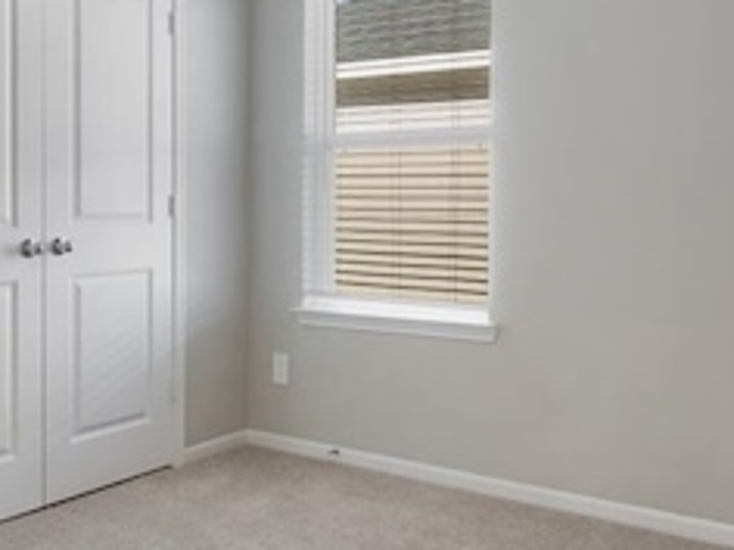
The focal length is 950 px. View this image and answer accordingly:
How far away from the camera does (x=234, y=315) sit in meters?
4.24

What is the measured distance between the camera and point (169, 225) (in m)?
3.86

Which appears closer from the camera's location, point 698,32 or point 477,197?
point 698,32

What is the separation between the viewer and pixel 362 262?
405 cm

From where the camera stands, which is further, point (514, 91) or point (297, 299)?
point (297, 299)

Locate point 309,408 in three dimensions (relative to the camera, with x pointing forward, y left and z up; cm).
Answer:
(414, 25, -56)

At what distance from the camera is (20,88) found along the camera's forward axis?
320 cm

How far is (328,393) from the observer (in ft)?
13.4

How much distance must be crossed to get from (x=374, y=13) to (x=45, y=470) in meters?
2.21

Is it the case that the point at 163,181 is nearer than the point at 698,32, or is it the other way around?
the point at 698,32

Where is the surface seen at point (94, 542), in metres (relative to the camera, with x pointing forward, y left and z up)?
(3.12, 0.89, -0.86)

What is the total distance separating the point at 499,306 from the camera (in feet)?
11.8

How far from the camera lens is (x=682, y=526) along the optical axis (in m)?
3.25

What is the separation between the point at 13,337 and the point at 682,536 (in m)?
2.35

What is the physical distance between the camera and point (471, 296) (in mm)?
3761

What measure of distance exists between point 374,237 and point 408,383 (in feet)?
2.06

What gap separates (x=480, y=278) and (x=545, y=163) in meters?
0.55

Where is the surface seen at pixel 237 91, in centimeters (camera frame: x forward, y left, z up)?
(415, 58, 83)

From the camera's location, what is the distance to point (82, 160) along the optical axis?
11.4ft

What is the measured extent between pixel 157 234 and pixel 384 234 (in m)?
0.94

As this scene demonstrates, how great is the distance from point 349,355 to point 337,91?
1.13 m
